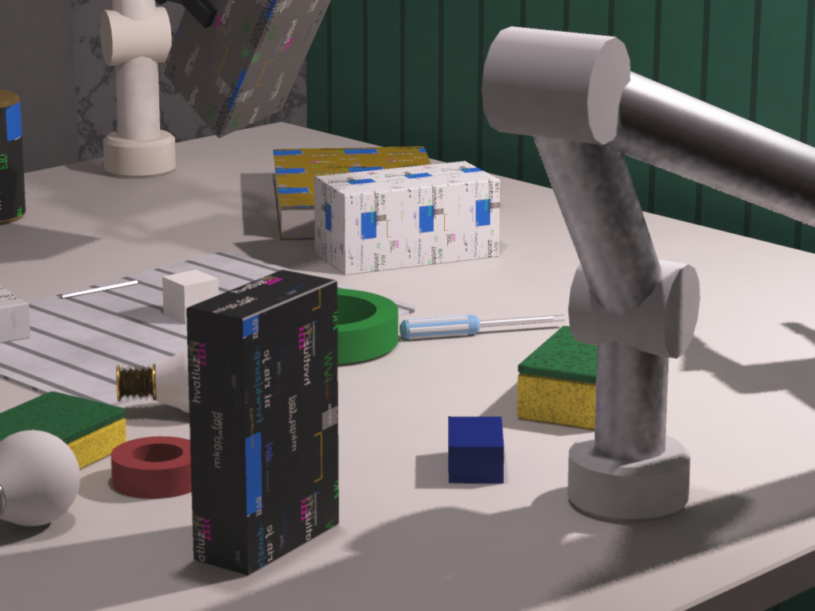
Say how far the box located at 263,419 is from the cube located at 186,292. Round it.
Answer:
about 0.4 m
The roll of tape located at 152,467 vs the cube located at 186,292, which is nearer the lens?
Answer:
the roll of tape
Which one is less deep in the scene, the driver bit located at 99,289 or the box located at 263,419?
Answer:
the box
